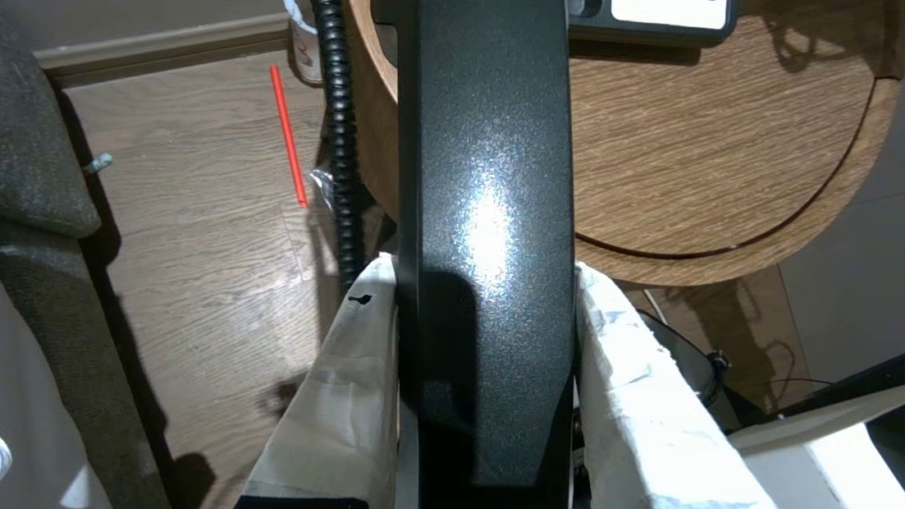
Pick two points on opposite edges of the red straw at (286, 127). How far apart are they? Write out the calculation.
Physical size ≈ 23.4 cm
Endpoints: (272, 66), (304, 207)
Size in pixels = sqrt((304 - 272)^2 + (207 - 66)^2) = 145 px
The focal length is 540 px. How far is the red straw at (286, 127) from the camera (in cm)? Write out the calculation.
Distance from the camera = focal length * physical size / size in pixels = 540 * 23.4 / 145 = 87.1 cm
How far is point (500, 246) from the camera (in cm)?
9.3
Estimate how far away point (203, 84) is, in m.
0.829
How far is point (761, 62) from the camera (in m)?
0.343
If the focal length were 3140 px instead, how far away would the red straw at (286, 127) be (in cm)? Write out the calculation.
Distance from the camera = focal length * physical size / size in pixels = 3140 * 23.4 / 145 = 506.7 cm
